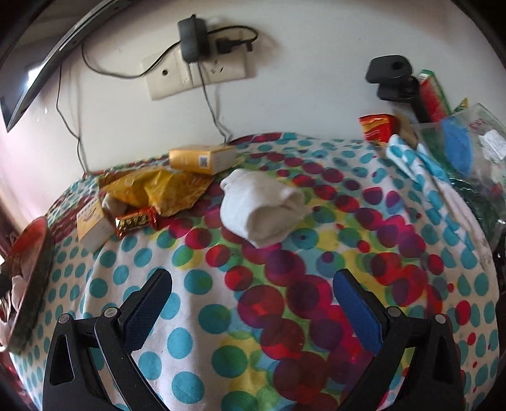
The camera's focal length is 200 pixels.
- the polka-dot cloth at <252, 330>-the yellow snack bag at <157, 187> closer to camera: The polka-dot cloth
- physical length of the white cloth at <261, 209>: 8.0 centimeters
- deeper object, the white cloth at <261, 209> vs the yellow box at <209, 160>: The yellow box
